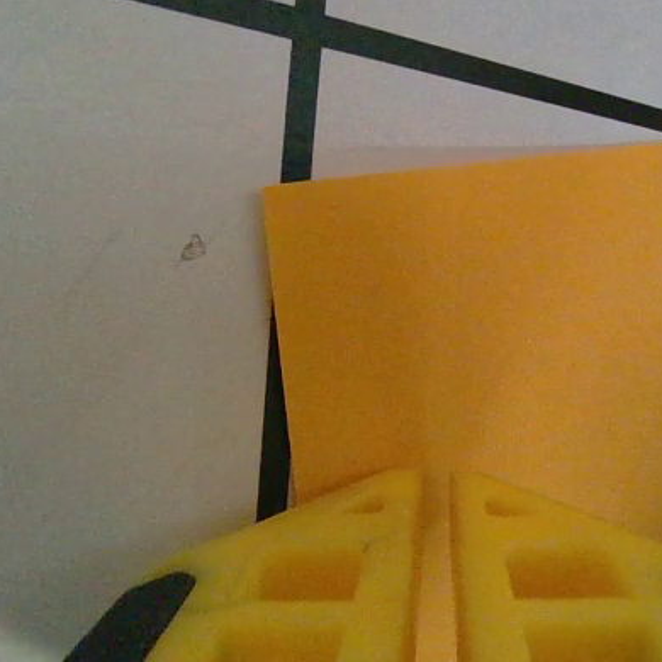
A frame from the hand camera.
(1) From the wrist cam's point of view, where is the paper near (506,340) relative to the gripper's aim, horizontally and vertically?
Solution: right: 0.4 inches; up: 0.6 inches
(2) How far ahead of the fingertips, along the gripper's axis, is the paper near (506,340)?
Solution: approx. 0.7 inches
